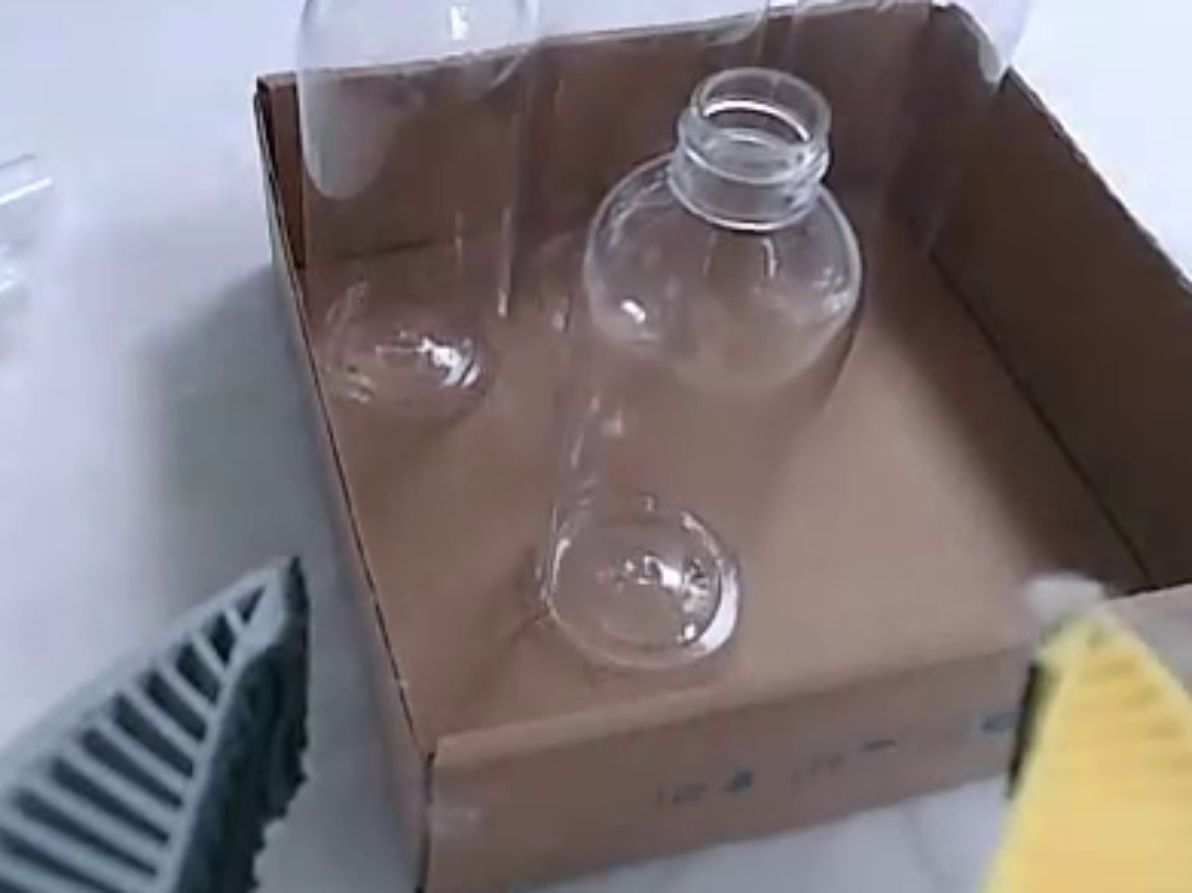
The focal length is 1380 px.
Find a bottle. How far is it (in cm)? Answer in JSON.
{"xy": [417, 19], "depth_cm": 26.7}
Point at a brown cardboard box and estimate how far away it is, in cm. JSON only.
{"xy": [1046, 411], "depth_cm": 34.6}
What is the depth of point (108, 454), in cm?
33.8
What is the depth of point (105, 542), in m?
0.321
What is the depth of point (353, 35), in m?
0.271
